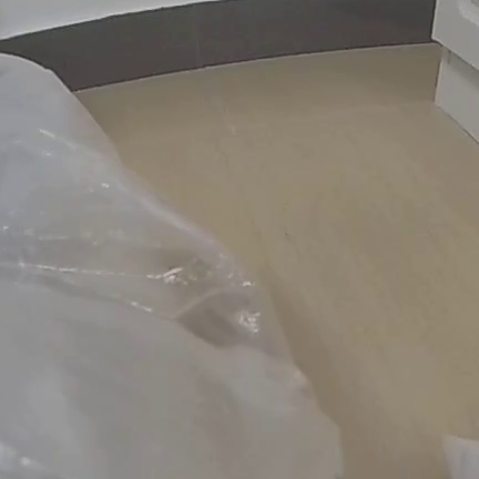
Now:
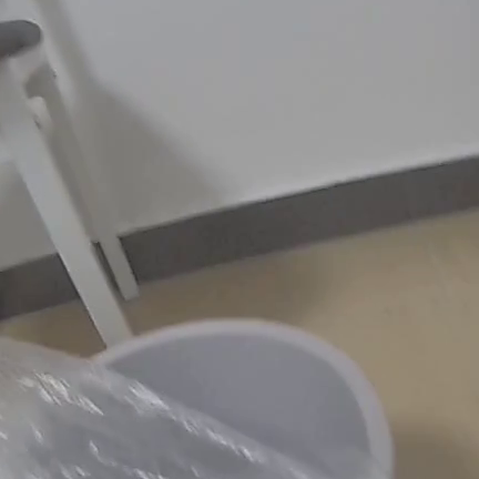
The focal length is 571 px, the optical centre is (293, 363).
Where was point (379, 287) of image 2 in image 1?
[152, 127]
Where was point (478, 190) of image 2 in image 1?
[269, 36]
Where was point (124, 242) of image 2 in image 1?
out of view
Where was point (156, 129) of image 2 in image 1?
out of view
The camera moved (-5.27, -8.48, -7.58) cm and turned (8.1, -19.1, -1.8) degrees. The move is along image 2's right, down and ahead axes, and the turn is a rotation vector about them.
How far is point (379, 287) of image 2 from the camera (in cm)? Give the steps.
In image 1: (152, 127)
Lens distortion: too large to triangulate
Estimated depth ~ 77.7 cm
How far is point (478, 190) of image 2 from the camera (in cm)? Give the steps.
In image 1: (269, 36)
Lens distortion: too large to triangulate
Estimated depth ~ 85.6 cm
